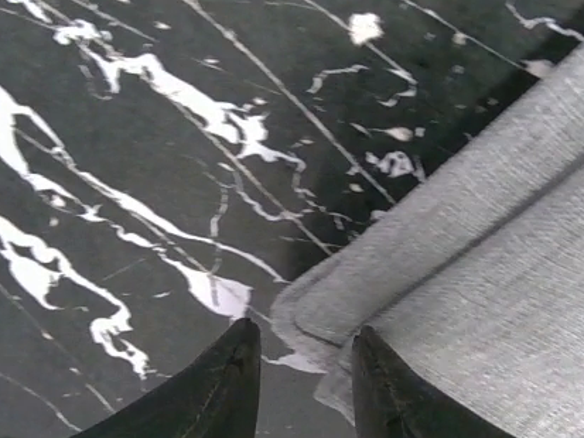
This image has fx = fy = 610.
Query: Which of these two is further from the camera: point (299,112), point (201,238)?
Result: point (201,238)
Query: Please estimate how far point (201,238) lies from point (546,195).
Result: 8.5 cm
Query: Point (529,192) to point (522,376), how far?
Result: 4.8 cm
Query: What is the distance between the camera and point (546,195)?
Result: 12.6 cm
